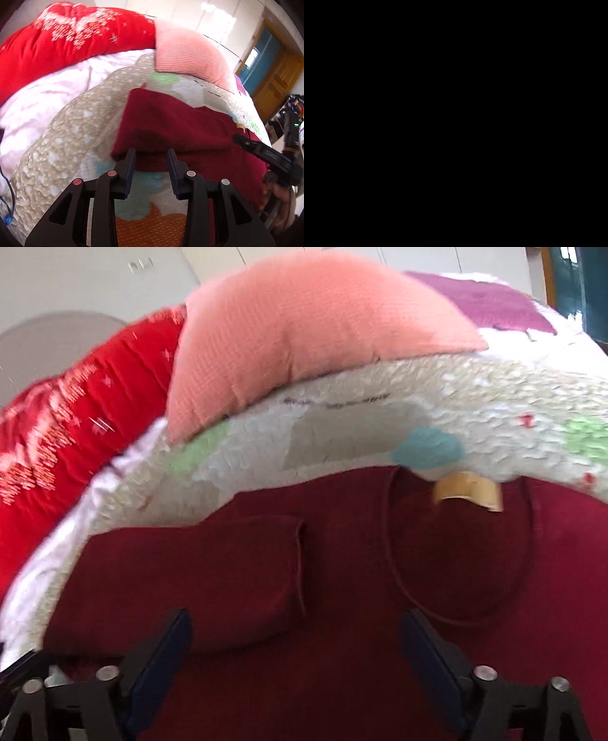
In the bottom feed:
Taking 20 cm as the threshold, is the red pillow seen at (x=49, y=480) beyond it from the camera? Yes
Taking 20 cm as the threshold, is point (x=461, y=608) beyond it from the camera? No
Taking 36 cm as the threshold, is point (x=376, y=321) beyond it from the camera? No
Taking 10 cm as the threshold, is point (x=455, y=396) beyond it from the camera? Yes
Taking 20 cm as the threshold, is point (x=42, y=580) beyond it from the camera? Yes
